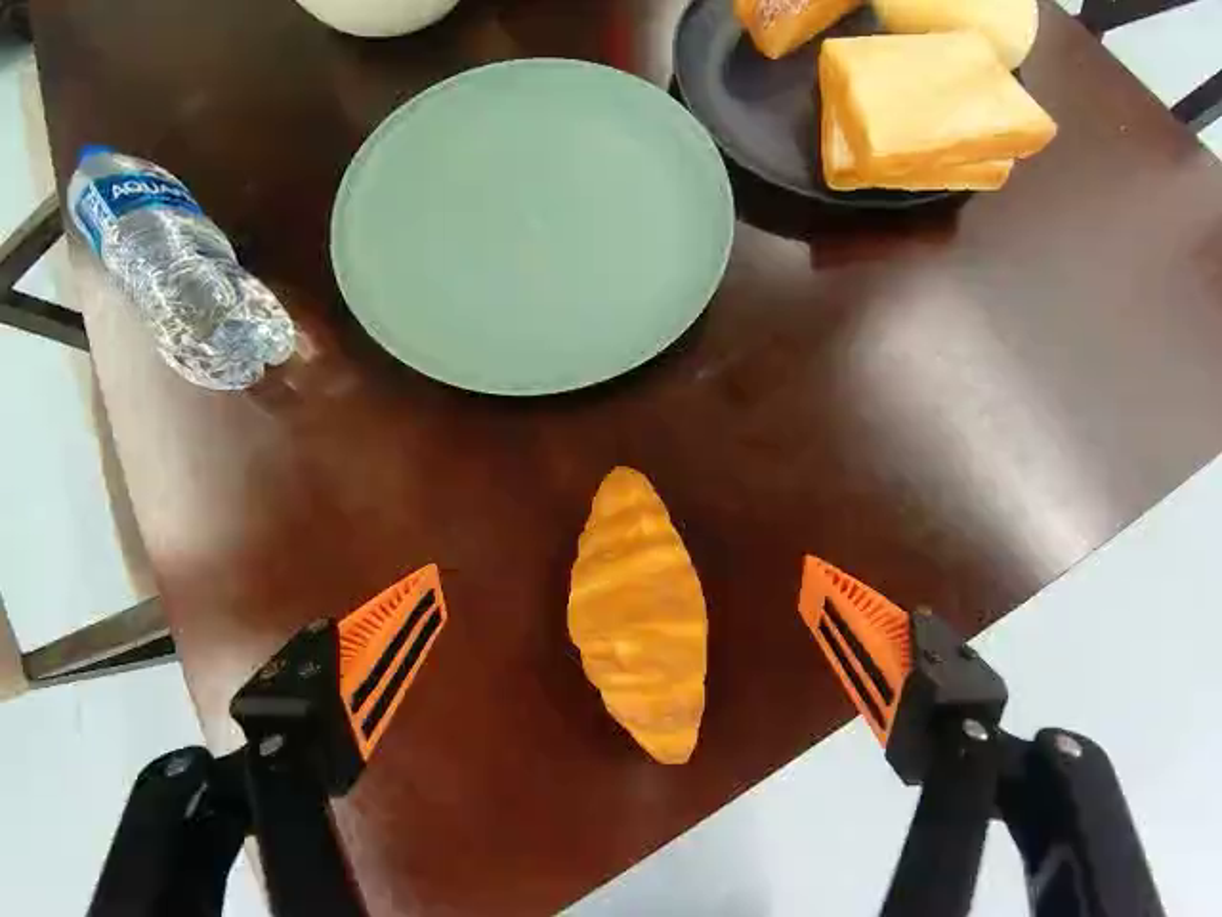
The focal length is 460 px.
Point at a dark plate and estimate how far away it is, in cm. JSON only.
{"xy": [757, 104], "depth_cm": 32.7}
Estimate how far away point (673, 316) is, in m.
0.275
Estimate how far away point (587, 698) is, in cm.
23.9
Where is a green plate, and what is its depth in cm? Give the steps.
Pixel: (531, 220)
Opposite edges: (336, 276), (727, 178)
Size in the image = sqrt((727 - 336)^2 + (276 - 178)^2) = 403 px
Actual size: about 25.3 cm
Depth = focal length * actual size / size in the image = 460 * 25.3 / 403 = 28.9 cm
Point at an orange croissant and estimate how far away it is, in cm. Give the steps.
Pixel: (638, 621)
Opposite edges: (632, 736), (644, 479)
Size in the image = sqrt((644 - 632)^2 + (736 - 479)^2) = 257 px
Actual size: about 12.1 cm
Depth = focal length * actual size / size in the image = 460 * 12.1 / 257 = 21.7 cm
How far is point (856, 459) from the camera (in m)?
0.268
